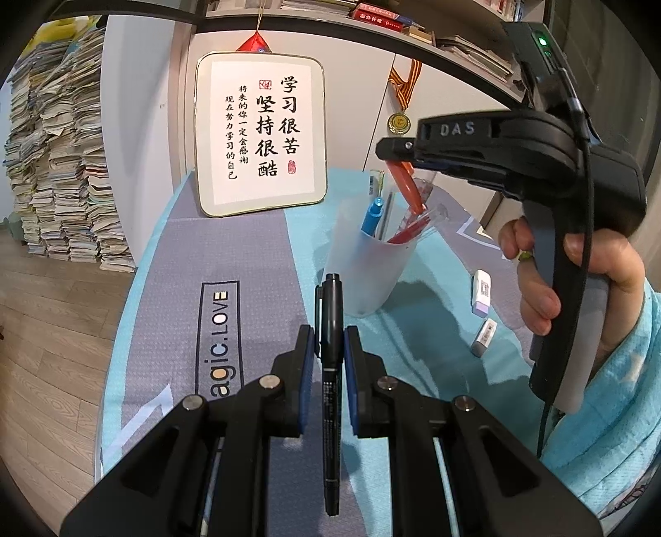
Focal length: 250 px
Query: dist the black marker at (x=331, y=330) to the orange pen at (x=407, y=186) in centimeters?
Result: 12.1 centimetres
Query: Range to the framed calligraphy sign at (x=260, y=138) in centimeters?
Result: 30.2 centimetres
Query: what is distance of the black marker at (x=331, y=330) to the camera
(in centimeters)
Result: 11.4 centimetres
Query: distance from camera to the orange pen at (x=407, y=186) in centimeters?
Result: 17.4 centimetres
